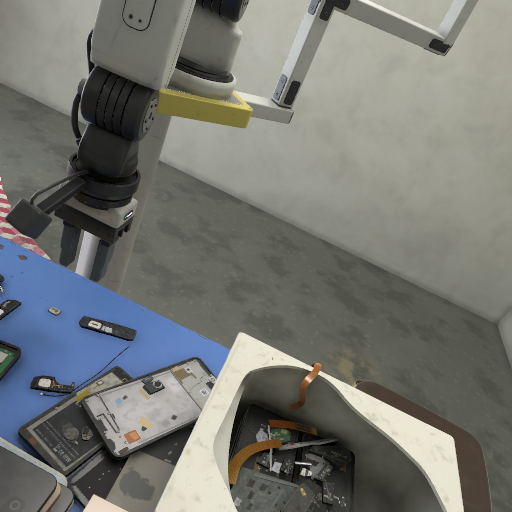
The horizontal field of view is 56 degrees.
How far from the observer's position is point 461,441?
114.5 centimetres

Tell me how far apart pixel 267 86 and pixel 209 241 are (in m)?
0.868

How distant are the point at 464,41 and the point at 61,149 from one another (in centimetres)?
202.2

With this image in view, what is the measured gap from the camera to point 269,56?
2.406m

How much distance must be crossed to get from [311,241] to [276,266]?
0.435 m

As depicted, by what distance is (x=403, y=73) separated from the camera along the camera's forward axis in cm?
229.1

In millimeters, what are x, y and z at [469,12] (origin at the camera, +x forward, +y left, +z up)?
(868, -386, 441)

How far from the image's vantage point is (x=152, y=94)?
42.6 cm

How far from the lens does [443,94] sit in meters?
2.289

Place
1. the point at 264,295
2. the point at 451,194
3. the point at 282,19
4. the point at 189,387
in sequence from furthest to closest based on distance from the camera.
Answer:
1. the point at 451,194
2. the point at 282,19
3. the point at 264,295
4. the point at 189,387

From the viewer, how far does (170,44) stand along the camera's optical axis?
15.75 inches

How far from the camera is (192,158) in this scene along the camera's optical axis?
9.060ft

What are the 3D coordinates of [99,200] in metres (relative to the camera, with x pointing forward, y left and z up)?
(0.462, 0.151, 0.054)

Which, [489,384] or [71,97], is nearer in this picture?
[489,384]

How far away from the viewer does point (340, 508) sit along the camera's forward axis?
48.0 cm

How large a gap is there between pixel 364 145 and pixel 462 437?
1.673 meters

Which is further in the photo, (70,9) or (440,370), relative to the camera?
(70,9)

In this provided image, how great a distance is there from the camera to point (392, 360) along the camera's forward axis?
2.102 metres

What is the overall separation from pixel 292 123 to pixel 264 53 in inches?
14.64

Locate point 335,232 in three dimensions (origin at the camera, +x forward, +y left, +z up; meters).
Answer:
(2.750, -0.456, 0.135)

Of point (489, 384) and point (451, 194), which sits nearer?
point (489, 384)

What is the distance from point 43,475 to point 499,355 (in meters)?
2.569

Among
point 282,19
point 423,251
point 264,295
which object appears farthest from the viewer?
point 423,251
